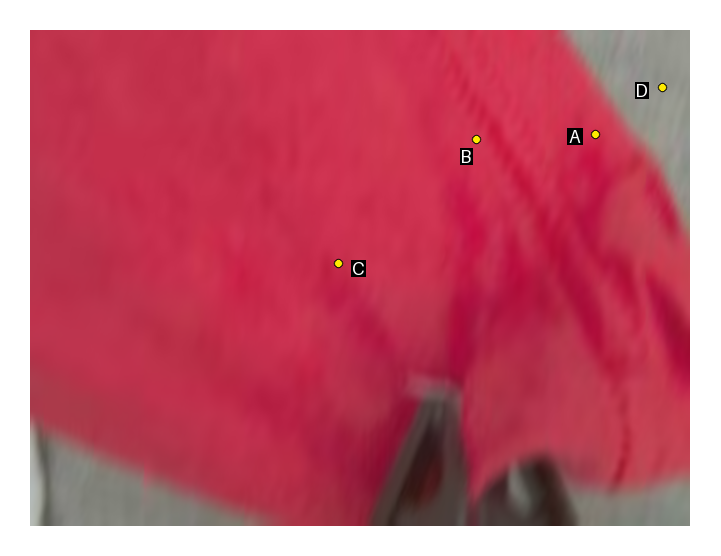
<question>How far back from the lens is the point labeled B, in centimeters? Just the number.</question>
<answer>12.1</answer>
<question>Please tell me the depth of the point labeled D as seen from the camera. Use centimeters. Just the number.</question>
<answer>12.2</answer>
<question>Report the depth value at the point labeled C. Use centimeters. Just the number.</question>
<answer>12.7</answer>
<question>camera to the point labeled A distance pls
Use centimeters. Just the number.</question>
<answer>12.1</answer>
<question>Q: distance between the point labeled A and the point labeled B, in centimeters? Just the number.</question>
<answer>1.9</answer>
